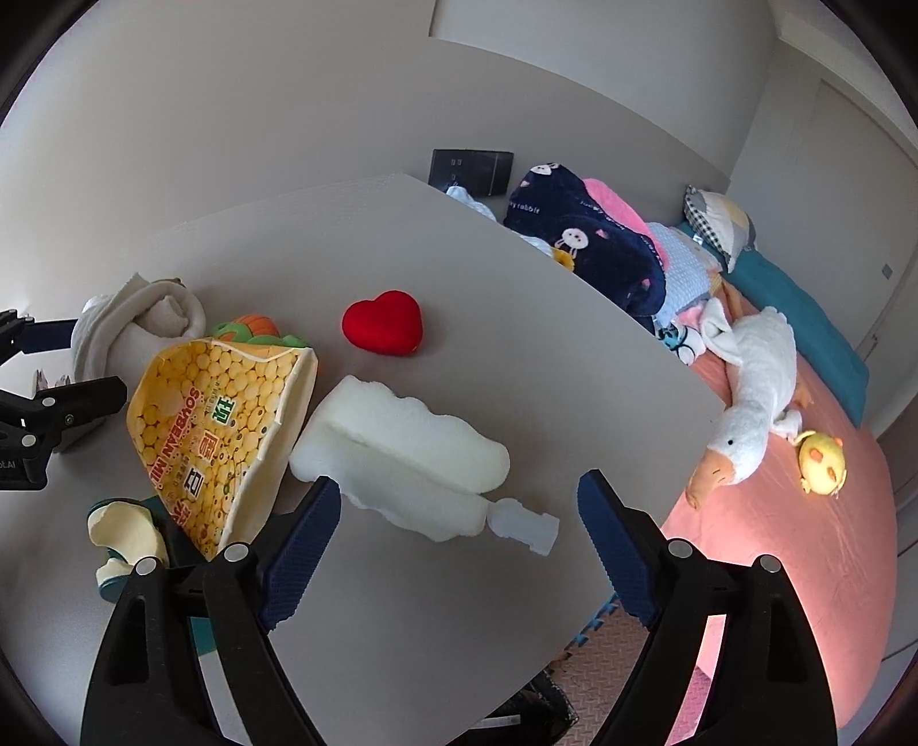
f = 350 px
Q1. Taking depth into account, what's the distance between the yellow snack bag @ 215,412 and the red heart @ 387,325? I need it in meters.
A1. About 0.104 meters.

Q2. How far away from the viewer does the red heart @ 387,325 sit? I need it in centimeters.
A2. 19.3 centimeters.

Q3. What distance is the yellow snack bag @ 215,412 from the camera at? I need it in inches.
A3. That's 5.2 inches.

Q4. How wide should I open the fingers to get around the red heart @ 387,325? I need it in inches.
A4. I'd say 1.8 inches.

